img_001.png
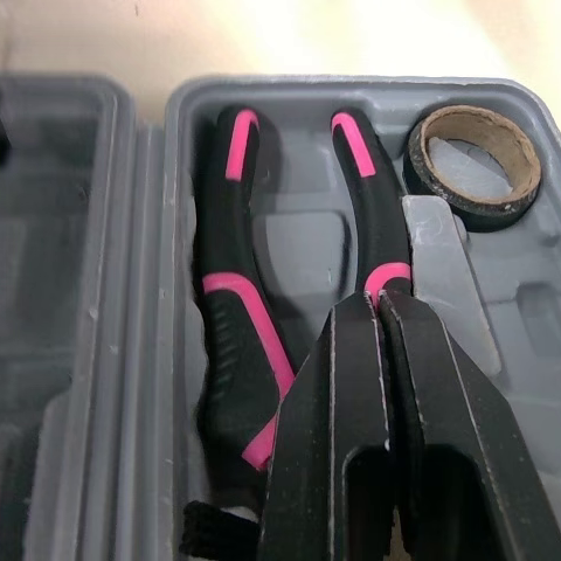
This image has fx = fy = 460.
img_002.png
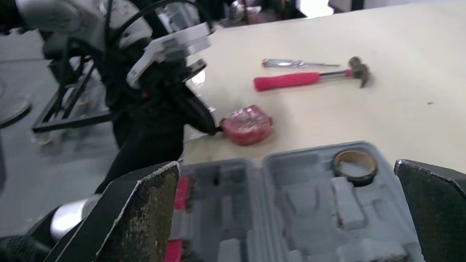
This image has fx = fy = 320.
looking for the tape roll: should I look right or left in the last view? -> right
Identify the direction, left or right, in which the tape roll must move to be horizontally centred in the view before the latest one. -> left
